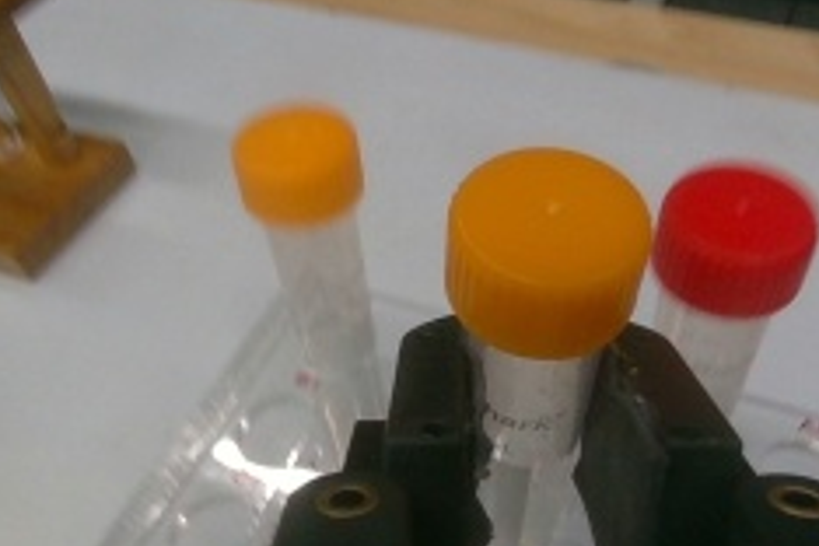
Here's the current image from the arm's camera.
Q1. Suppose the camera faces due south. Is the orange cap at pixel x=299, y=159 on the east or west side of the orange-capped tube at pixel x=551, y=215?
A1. east

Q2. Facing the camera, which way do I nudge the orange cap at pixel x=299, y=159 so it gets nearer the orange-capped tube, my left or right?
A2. left

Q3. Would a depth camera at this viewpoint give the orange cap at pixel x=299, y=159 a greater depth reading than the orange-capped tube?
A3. yes

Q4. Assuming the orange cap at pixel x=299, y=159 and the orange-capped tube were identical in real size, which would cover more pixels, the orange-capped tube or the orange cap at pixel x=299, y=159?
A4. the orange-capped tube

